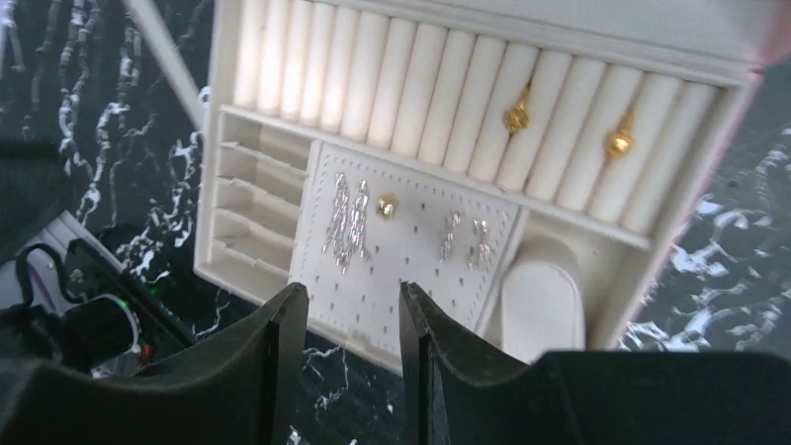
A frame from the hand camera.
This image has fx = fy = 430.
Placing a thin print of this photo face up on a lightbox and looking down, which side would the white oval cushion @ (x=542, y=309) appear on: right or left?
Right.
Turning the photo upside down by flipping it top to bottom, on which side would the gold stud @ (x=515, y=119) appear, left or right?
Right.
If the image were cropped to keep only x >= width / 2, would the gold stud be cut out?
No.
